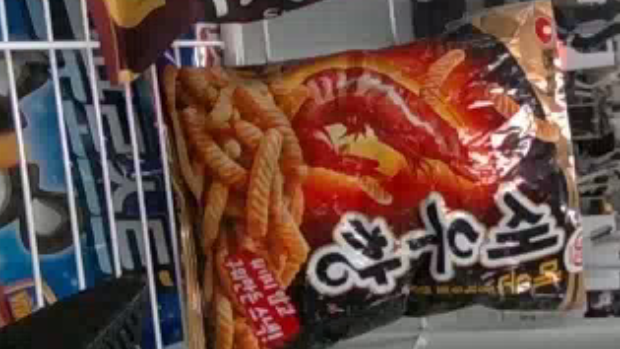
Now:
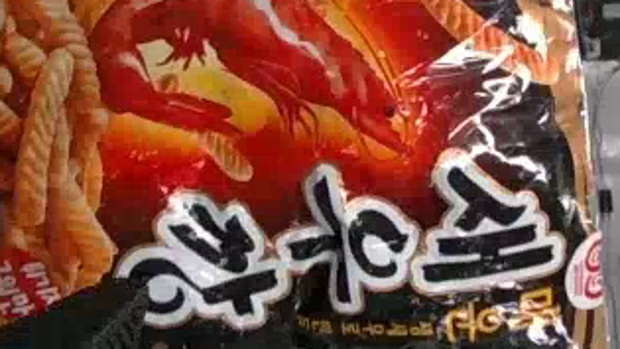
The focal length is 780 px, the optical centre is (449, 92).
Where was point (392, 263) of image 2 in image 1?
[470, 249]
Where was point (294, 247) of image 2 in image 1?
[410, 242]
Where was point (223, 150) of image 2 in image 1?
[373, 187]
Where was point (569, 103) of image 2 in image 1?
[564, 152]
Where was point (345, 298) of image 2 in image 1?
[442, 271]
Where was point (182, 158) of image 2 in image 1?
[349, 193]
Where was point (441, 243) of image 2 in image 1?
[498, 236]
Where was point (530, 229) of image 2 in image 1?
[546, 226]
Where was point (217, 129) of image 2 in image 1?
[370, 174]
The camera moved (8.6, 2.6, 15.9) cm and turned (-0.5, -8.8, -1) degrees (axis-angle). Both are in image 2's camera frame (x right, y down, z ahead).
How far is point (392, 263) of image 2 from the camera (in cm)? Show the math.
In image 1: (470, 249)
Lens distortion: small
Corrected for the turn = (470, 249) rotated by (0.5, 8.8, 1) degrees = (588, 246)
Disparity in x = 588 - 392 = 196 px
Pixels from centre = 588 - 449 = 139 px
Depth = (focal length * move right - pixels from centre * move ahead) / disparity = (780 * 8.6 - 139 * 15.9) / 196 = (6708 - 2210.1) / 196 = 4497.9 / 196 = 22.9 cm
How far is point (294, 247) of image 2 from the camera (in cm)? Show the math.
In image 1: (410, 242)
Lens distortion: small
Corrected for the turn = (410, 242) rotated by (0.5, 8.8, 1) degrees = (528, 236)
Disparity in x = 528 - 294 = 234 px
Pixels from centre = 528 - 449 = 79 px
Depth = (focal length * move right - pixels from centre * move ahead) / disparity = (780 * 8.6 - 79 * 15.9) / 234 = (6708 - 1256.1) / 234 = 5451.9 / 234 = 23.3 cm
